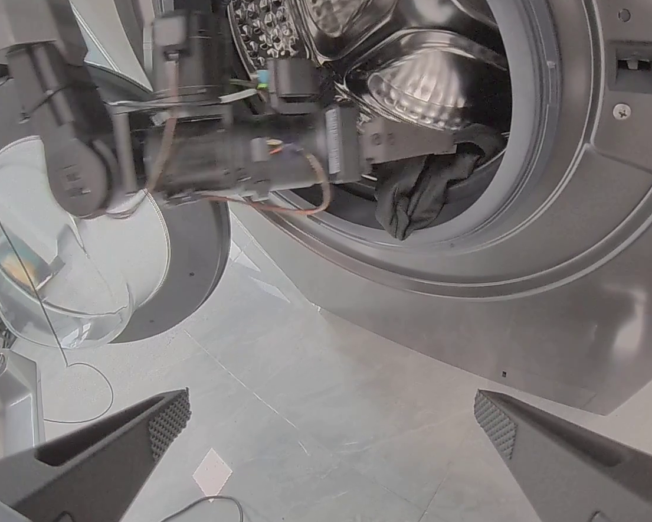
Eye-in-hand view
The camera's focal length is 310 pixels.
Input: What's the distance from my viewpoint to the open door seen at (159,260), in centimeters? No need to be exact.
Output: approximately 40 cm
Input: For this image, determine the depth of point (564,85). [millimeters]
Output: approximately 101 mm
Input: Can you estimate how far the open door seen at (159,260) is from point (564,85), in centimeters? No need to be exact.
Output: approximately 46 cm
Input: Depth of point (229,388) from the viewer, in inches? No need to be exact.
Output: approximately 26 in
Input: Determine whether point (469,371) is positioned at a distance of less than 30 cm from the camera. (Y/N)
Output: N
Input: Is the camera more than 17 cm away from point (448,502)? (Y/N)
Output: Y
